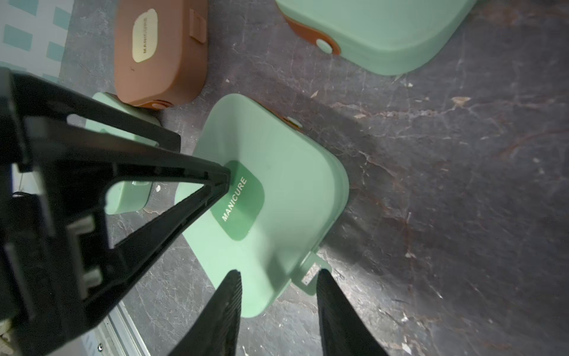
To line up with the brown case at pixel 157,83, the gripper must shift left.
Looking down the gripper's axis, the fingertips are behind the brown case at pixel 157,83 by 127 millimeters.
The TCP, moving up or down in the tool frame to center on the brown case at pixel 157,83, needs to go 75 millimeters up.
